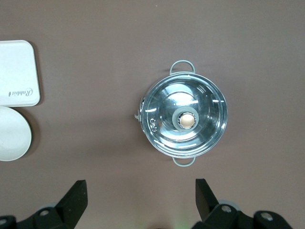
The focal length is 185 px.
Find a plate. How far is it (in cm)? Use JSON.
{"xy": [14, 133], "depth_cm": 66.9}
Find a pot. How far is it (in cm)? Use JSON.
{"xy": [184, 119], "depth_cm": 47.4}
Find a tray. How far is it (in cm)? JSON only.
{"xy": [18, 71], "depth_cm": 62.7}
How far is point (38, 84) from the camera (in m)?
0.638
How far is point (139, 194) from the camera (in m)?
0.700
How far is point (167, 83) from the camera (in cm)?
54.0
